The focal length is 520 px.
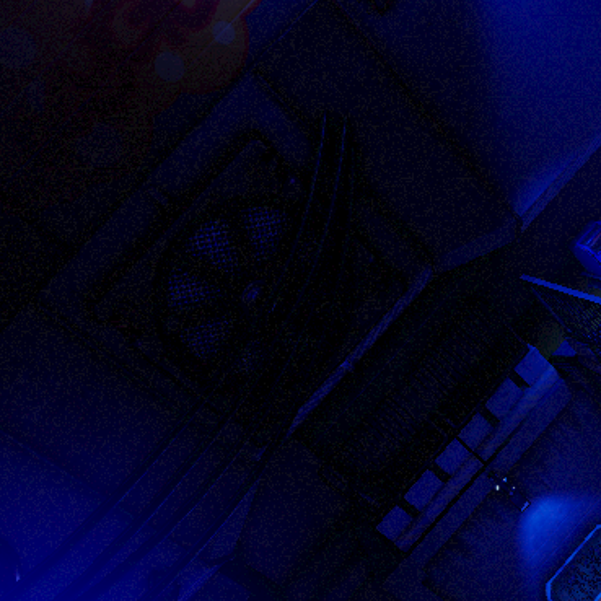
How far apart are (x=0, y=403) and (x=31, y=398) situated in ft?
1.53

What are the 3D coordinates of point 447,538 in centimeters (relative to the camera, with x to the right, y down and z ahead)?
(312, 501, 1164)

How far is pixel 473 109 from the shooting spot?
910cm

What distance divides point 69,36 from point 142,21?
137 cm

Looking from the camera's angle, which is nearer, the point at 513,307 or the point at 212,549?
the point at 212,549

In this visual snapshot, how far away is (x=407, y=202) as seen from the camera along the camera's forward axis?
1037 cm

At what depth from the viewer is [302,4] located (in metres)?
10.2

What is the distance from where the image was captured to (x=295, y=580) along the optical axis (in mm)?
13366

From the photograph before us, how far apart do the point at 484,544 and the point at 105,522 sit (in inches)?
321

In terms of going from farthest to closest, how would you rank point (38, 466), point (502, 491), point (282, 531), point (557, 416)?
point (282, 531)
point (557, 416)
point (502, 491)
point (38, 466)

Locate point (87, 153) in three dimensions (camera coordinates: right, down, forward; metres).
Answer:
(-4.15, -2.88, 9.89)

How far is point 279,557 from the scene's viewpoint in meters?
13.2

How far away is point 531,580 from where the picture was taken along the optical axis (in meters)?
12.8

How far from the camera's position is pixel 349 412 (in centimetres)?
1283

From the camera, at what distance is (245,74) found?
1024 cm

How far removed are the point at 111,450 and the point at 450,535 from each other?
728 centimetres

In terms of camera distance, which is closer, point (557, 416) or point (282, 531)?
point (557, 416)

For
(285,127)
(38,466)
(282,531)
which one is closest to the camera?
(38,466)

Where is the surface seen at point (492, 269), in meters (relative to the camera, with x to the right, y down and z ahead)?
(4.73, -0.82, 12.86)

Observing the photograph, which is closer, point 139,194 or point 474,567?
point 139,194

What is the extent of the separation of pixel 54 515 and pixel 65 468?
851mm

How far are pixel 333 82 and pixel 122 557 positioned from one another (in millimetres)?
9188

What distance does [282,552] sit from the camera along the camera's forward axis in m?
13.2
